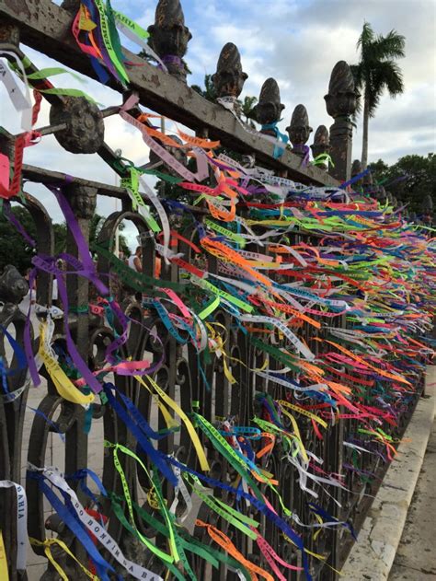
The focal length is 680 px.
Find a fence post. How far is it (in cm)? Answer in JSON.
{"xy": [341, 118], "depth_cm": 307.7}
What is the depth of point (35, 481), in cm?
152.8
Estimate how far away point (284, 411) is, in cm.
235.9
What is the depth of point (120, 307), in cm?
165.0
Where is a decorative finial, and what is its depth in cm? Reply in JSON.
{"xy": [269, 106], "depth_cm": 225.3}
